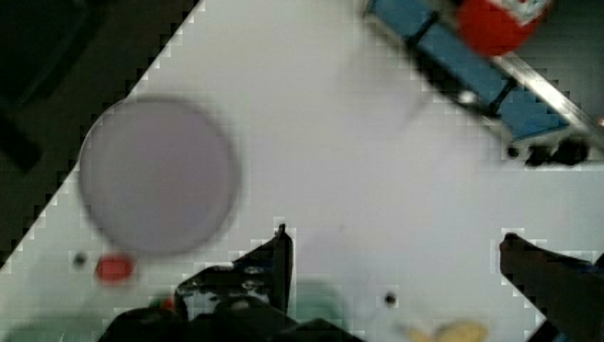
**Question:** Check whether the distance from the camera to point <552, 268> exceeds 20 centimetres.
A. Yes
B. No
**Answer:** B

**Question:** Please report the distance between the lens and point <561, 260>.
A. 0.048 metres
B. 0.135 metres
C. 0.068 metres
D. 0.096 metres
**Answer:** B

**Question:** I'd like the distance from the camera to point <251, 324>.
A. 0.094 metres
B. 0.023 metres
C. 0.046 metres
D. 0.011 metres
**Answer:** A

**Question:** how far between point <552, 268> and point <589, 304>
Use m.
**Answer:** 0.018 metres

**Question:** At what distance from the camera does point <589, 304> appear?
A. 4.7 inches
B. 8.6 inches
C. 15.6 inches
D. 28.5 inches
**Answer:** A

